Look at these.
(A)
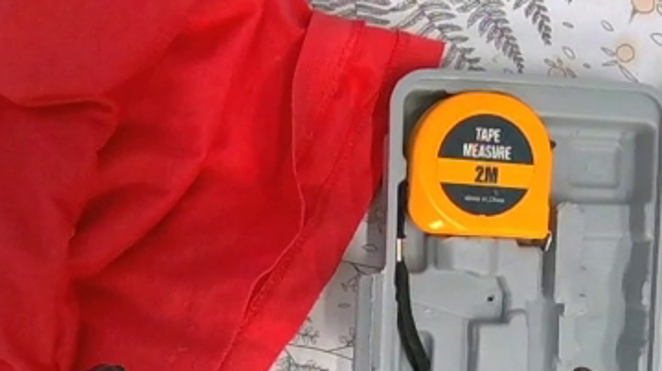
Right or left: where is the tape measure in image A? Right.
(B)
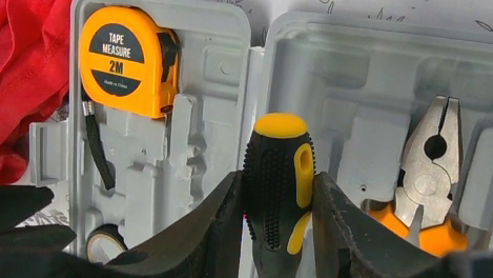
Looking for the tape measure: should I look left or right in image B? Left.
